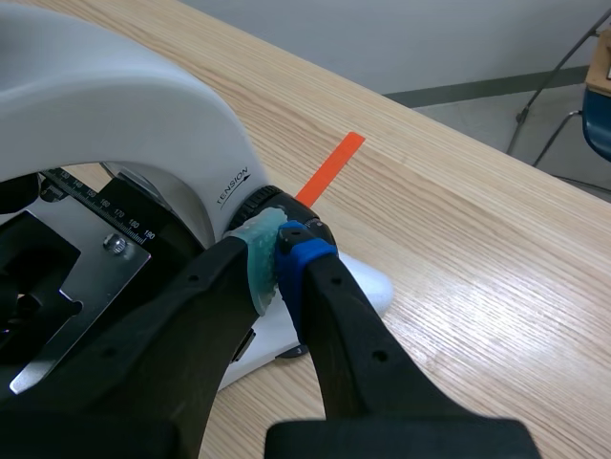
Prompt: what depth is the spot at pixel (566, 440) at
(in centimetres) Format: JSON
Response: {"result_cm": 29.0}

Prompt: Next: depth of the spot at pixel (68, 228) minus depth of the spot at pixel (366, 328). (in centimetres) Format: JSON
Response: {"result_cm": 10.0}

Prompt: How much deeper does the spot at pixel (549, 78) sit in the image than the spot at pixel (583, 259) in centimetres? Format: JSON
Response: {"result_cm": 94.3}

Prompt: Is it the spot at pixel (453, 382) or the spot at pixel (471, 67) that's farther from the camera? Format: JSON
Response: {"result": "spot at pixel (471, 67)"}

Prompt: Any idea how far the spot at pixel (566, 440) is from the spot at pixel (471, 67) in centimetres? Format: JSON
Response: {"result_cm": 121.7}

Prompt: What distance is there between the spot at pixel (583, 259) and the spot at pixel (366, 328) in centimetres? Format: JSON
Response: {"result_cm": 37.3}

